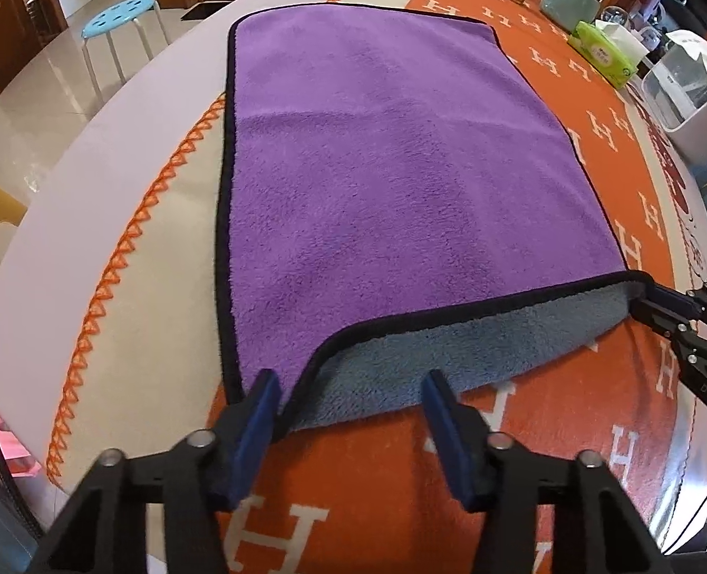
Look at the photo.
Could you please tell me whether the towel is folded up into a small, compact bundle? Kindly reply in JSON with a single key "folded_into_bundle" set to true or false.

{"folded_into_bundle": false}

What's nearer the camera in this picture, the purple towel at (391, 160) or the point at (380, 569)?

The point at (380, 569)

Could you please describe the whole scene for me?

A purple towel with black edging is spread on a table, and its near edge is turned over to show a grey-blue underside. Beneath it is an orange and cream covering with pale H letters, and dark gripper fingers reach in from the bottom of the view. A light blue stool stands on the shiny floor in the background, and a green tissue box sits near the top right.

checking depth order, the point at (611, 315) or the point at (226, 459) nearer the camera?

The point at (226, 459)

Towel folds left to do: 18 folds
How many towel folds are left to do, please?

18 folds

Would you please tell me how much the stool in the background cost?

Sorry, the photo can't show that.

